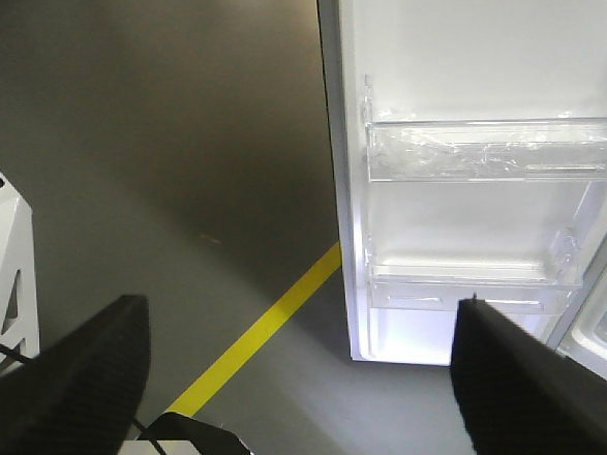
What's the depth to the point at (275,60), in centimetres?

198.4cm.

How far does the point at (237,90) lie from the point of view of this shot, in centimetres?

189.6cm.

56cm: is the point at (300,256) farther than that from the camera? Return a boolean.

True

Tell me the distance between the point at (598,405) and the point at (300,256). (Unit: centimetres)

128.3cm.

